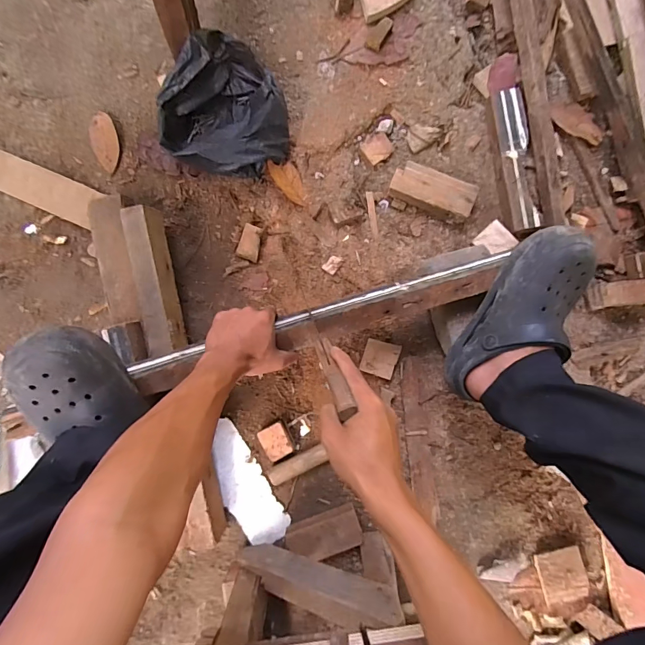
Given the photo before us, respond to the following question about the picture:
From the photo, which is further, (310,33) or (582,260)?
(310,33)

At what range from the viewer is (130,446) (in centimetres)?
29.2

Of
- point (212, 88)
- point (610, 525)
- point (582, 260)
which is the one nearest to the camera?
point (610, 525)

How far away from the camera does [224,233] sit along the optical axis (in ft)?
2.21

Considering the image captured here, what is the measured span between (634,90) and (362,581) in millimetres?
908

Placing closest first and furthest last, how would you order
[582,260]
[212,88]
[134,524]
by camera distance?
[134,524] < [582,260] < [212,88]

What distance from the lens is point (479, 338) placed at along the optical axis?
54.8 cm

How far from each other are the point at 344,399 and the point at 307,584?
1.030 feet

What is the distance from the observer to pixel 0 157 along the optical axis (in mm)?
638

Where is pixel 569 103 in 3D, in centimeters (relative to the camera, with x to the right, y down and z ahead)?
(44.8, -39.8, 70.9)

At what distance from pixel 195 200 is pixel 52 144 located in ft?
0.83

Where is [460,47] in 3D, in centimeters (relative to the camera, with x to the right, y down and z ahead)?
(24.9, -49.6, 70.5)

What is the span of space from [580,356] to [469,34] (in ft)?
2.02

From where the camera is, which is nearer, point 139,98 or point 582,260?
point 582,260

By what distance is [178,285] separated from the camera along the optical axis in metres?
0.66

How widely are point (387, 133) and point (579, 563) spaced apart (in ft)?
2.65

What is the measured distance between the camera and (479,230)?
69.2cm

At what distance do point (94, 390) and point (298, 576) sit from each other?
0.38 meters

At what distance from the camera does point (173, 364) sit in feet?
1.73

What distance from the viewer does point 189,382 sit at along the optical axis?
40.8cm

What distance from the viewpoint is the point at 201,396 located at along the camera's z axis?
0.39 meters

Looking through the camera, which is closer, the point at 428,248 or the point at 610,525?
the point at 610,525

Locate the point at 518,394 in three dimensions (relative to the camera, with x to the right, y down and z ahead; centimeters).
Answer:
(24.2, 8.9, 48.2)
